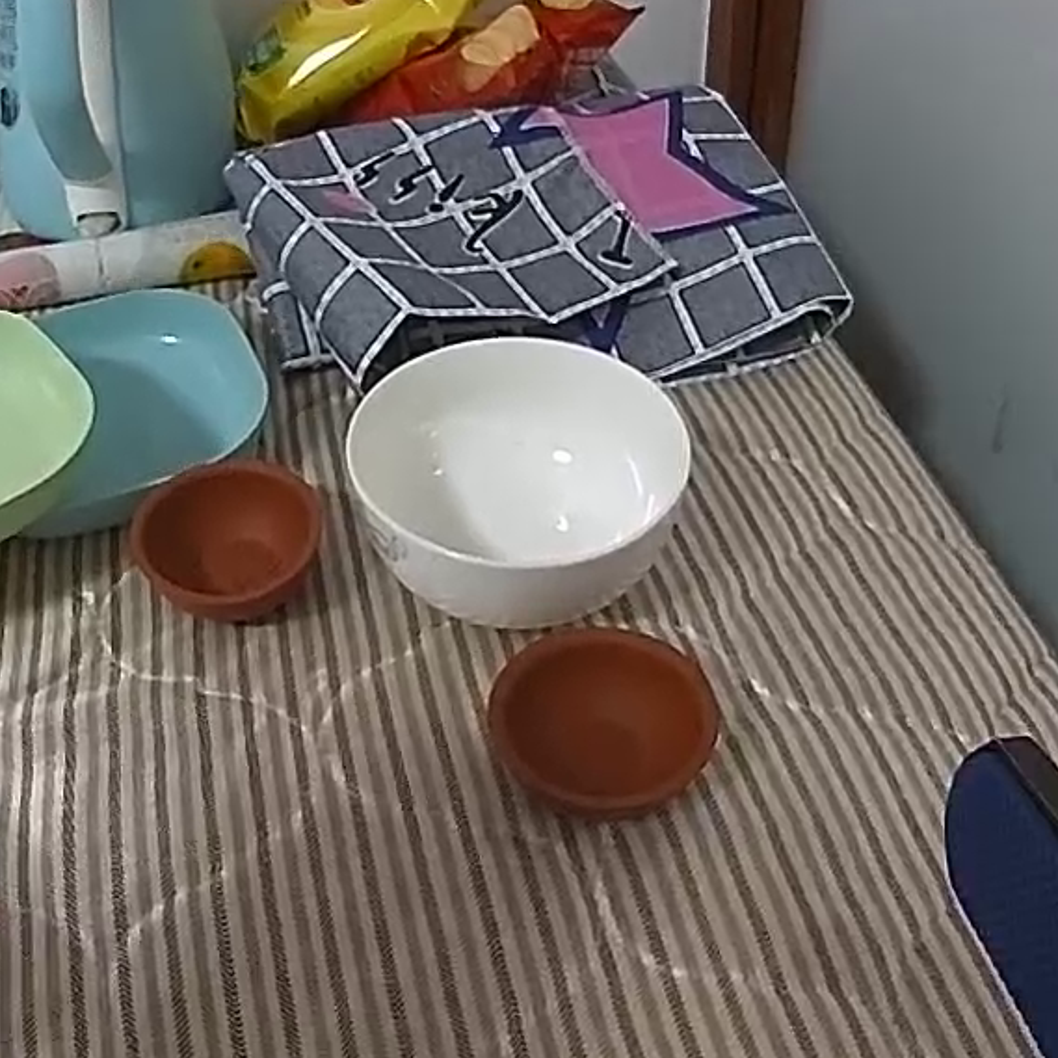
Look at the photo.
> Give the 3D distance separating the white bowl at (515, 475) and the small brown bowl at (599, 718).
12cm
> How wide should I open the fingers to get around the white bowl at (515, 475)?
12cm
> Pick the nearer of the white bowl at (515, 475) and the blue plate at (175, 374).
the white bowl
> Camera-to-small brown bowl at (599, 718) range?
36cm
